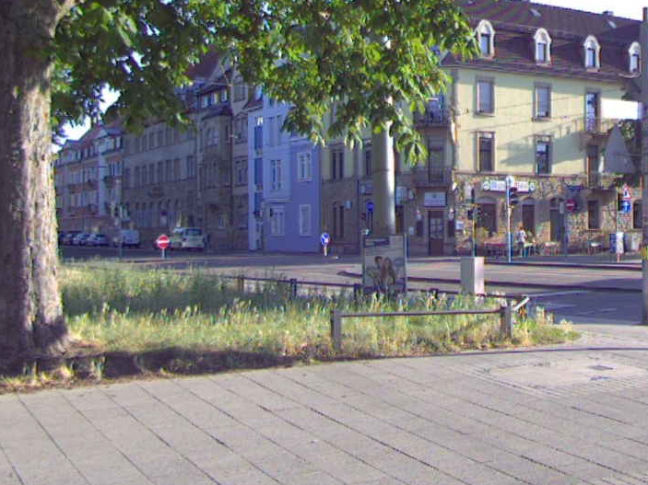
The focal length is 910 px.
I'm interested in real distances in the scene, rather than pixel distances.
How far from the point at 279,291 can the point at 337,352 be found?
519 centimetres

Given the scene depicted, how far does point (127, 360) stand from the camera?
8.14 m

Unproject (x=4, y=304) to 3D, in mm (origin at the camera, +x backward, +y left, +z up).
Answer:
(-8032, 2657, -491)

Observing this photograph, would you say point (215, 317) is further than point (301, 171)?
No

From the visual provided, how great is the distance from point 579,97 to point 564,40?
388 cm

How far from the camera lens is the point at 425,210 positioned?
55882 millimetres

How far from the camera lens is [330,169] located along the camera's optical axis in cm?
6505

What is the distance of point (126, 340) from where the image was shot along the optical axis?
850 centimetres

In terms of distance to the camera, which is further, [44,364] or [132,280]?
[132,280]

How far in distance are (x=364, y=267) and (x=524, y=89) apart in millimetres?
46215

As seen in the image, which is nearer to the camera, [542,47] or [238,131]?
[542,47]

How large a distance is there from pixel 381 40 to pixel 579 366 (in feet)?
17.3

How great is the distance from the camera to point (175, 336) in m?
8.62

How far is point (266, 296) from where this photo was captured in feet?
46.1

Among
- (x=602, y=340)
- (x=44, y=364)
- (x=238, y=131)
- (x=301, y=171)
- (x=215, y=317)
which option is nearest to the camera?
(x=44, y=364)

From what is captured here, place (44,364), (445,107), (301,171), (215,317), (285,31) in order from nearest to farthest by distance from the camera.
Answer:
(44,364), (215,317), (285,31), (445,107), (301,171)

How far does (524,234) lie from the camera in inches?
2234

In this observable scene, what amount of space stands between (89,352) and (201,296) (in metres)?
6.36

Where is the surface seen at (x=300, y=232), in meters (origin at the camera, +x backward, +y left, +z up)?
(-68.90, 1.60, 0.73)

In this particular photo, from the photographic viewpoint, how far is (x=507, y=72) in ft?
186

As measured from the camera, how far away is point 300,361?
837 cm

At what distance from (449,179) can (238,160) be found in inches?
1170

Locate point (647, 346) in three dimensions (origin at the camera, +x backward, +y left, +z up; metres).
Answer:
(-9.30, -3.43, -1.06)
